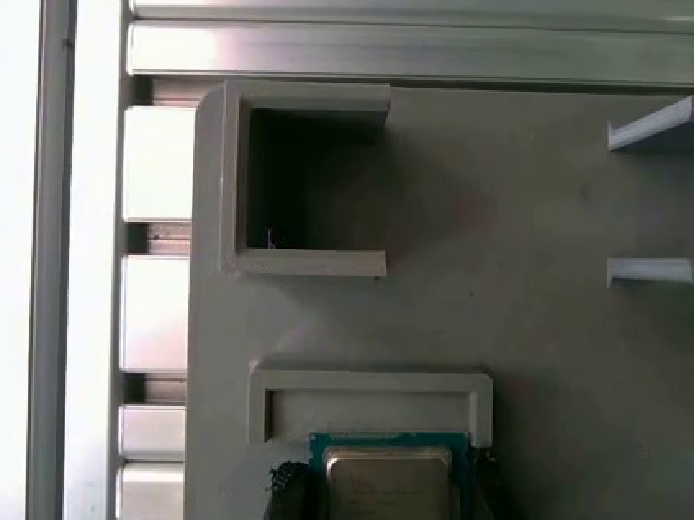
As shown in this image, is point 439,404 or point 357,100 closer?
point 357,100

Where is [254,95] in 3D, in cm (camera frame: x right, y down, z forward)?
(-1.8, -3.3, 12.9)

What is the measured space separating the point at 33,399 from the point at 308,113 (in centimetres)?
10.9

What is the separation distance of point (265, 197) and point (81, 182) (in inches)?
2.32

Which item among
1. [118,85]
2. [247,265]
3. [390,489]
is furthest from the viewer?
[118,85]

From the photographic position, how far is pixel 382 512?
15.3cm

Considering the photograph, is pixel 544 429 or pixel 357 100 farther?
pixel 544 429

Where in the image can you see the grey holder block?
[547, 322]

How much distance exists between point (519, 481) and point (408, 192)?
3.16 inches

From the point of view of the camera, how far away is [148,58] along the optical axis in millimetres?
173

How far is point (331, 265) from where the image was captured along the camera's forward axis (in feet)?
0.428

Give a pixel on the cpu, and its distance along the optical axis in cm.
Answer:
(387, 519), 15.3 cm

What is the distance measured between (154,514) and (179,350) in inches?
1.74

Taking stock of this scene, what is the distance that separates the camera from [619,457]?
17.0 centimetres

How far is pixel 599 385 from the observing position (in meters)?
0.169

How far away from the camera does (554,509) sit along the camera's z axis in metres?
0.170

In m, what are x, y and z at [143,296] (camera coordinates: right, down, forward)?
(-0.054, 0.010, 0.174)

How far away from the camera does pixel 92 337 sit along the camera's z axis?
0.573 feet

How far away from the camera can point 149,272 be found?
0.174 meters
